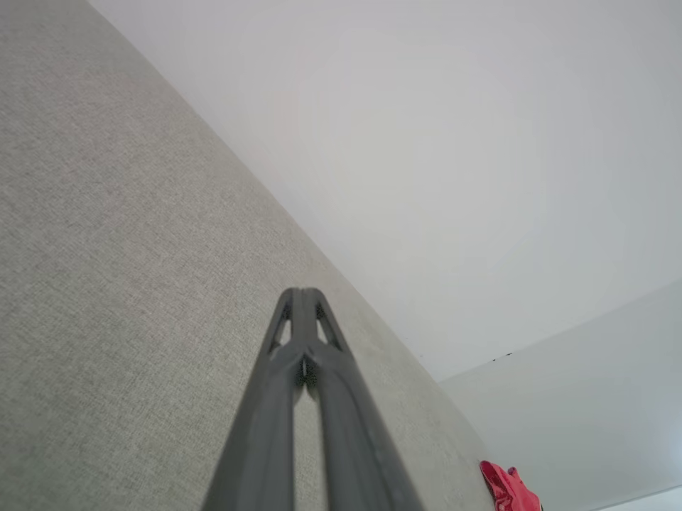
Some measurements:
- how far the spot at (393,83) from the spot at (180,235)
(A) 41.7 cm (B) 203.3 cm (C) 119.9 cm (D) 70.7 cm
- A
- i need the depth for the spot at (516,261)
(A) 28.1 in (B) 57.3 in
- A
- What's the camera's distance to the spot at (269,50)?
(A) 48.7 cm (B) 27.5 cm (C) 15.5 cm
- A
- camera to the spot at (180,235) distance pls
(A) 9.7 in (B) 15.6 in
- A
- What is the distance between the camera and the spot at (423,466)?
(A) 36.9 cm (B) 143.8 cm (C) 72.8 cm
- A
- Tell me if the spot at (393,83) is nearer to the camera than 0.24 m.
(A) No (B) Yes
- A
